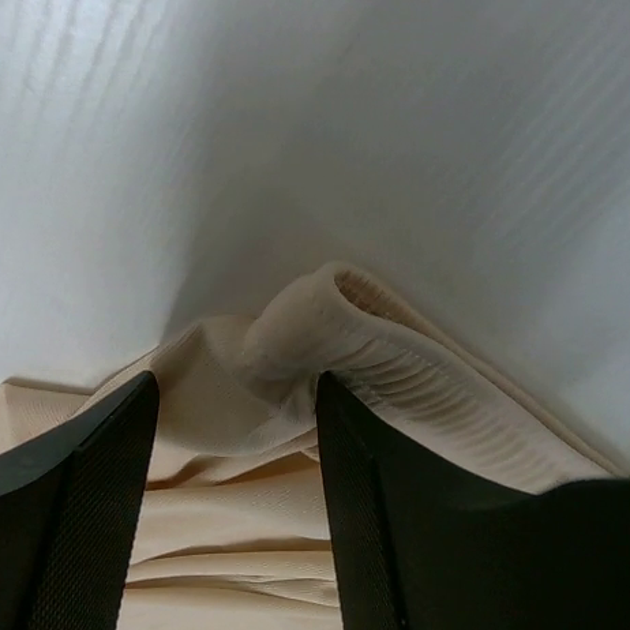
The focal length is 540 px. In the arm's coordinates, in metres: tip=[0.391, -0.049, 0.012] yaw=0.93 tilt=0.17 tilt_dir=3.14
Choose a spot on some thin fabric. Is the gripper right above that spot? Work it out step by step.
Thin fabric: pixel (232, 562)
Going straight down, the gripper lands at: (235, 383)
Offset right in the image ≈ -0.003 m
Offset up in the image ≈ -0.100 m
Image right, in the arm's axes = (cos(yaw), sin(yaw)) = (cos(0.93), sin(0.93)) = (0.598, 0.802)
Image up, in the arm's axes = (-sin(yaw), cos(yaw)) = (-0.802, 0.598)
Move = offset right × image right + offset up × image up = -0.003 × (0.598, 0.802) + (-0.100) × (-0.802, 0.598) = (0.078, -0.062) m
Goal = tip + move = (0.391, -0.049) + (0.078, -0.062) = (0.469, -0.111) m
Distance to move = √(0.078² + (-0.062)²) = 0.100 m
Lined up (within 0.02 m)? 0.100 ≥ 0.02, so no
